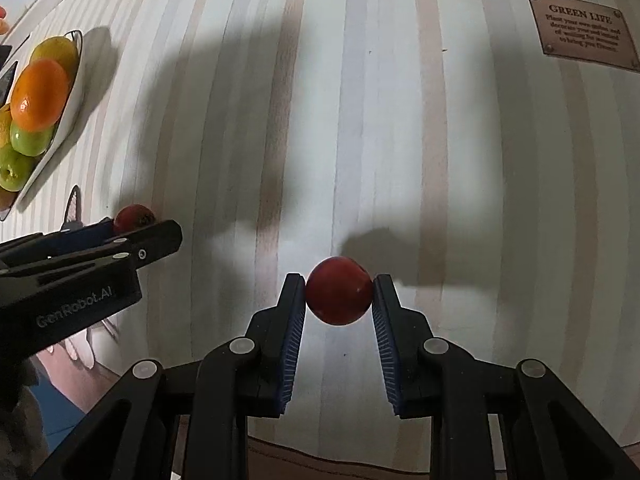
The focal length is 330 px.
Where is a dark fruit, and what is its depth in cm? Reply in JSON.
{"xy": [338, 288], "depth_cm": 10.9}
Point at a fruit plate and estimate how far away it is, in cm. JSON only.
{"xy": [74, 100], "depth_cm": 19.1}
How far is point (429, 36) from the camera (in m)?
0.14
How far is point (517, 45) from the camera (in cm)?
13.1
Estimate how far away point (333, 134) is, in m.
0.15
